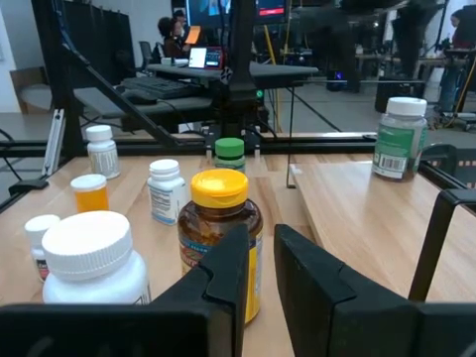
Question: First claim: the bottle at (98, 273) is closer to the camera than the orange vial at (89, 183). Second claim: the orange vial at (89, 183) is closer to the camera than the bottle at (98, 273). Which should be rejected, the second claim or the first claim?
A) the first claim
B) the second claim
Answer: B) the second claim

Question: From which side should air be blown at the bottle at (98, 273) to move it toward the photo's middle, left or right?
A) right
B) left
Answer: B) left

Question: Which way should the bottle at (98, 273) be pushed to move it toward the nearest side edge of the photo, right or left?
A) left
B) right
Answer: A) left

